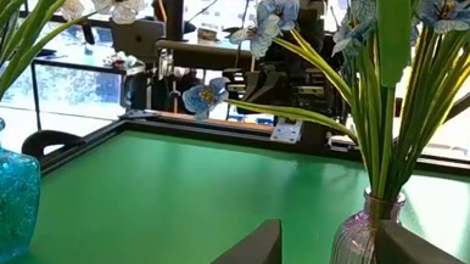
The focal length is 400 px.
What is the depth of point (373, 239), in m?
0.28
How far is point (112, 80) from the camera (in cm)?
228.8
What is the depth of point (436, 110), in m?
0.25
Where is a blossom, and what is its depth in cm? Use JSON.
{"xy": [201, 97], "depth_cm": 26.8}
